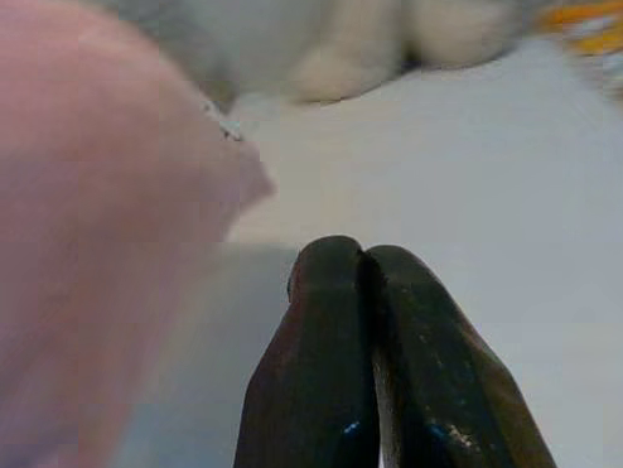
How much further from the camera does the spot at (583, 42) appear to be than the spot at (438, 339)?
82.6 centimetres.
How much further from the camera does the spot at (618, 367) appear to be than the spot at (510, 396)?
27.1 centimetres.
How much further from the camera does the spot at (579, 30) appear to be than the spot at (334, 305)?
88.0 centimetres.
